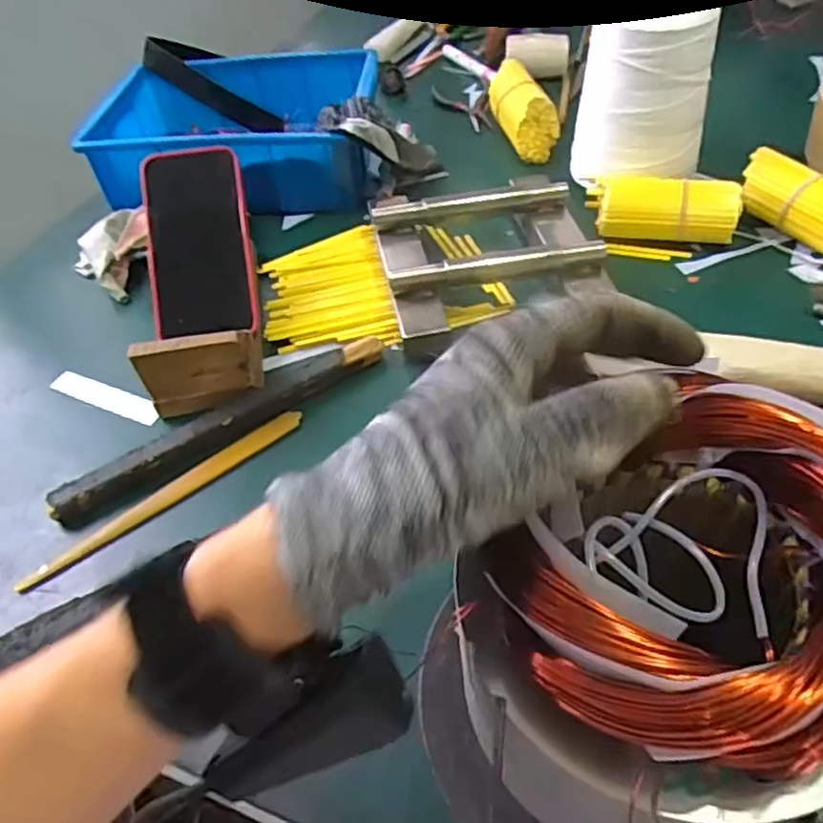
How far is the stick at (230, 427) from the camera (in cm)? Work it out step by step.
Opposite edges: (53, 519), (381, 341)
Actual size across the line of sight ≈ 27.8 cm
Size in pixels = √((381 − 53)² + (519 − 341)²) = 373 px
Focal length ≈ 690 px
Distance from the camera = focal length × actual size / size in pixels = 690 × 27.8 / 373 = 51.4 cm
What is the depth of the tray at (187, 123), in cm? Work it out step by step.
Opposite edges: (72, 148), (365, 152)
Actual size across the line of sight ≈ 32.0 cm
Size in pixels = √((365 − 72)² + (152 − 148)²) = 293 px
Distance from the camera = focal length × actual size / size in pixels = 690 × 32.0 / 293 = 75.4 cm
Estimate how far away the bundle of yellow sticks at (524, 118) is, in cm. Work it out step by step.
Opposite edges: (495, 72), (551, 155)
Actual size across the line of sight ≈ 11.1 cm
Size in pixels = √((551 − 495)² + (155 − 72)²) = 100 px
Distance from the camera = focal length × actual size / size in pixels = 690 × 11.1 / 100 = 76.6 cm
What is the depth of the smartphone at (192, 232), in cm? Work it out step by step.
Opposite edges: (190, 149), (211, 334)
Actual size across the line of sight ≈ 15.2 cm
Size in pixels = √((211 − 190)² + (334 − 149)²) = 186 px
Distance from the camera = focal length × actual size / size in pixels = 690 × 15.2 / 186 = 56.4 cm
